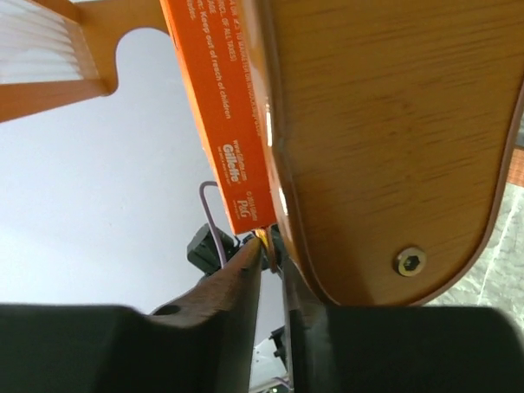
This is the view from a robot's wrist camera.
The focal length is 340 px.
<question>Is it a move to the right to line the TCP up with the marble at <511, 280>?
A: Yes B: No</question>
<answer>A</answer>
